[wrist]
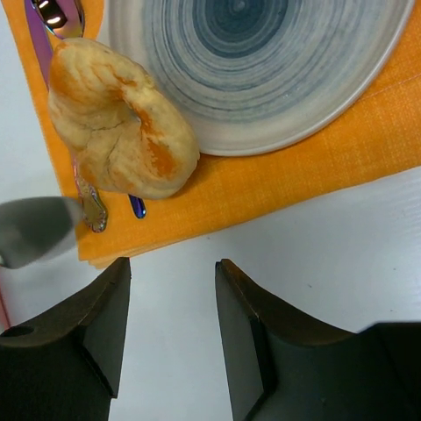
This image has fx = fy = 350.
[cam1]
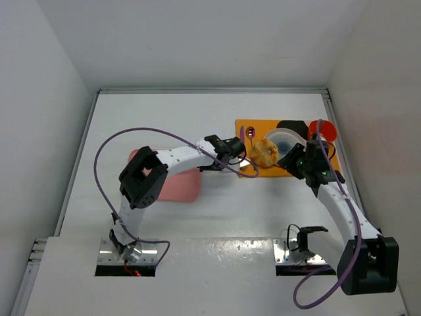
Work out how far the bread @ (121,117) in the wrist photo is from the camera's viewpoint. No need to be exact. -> Around 215 millimetres
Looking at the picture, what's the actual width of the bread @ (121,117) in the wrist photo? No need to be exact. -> Around 105 millimetres
